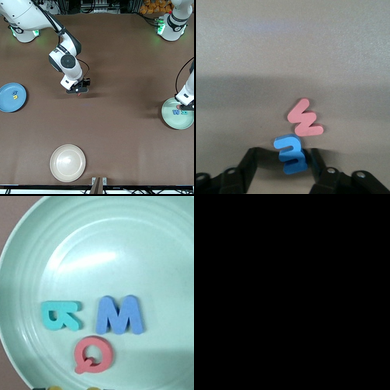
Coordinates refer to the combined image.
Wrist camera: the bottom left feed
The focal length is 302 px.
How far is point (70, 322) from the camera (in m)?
0.256
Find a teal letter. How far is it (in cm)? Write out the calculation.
Location: (60, 315)
Edges: (60, 301), (60, 329)
Size in pixels = 329 - 301 = 28 px
Actual size ≈ 2.4 cm
Depth = focal length * actual size / size in pixels = 302 * 2.4 / 28 = 25.9 cm
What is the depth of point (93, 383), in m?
0.264
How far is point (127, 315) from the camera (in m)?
0.244
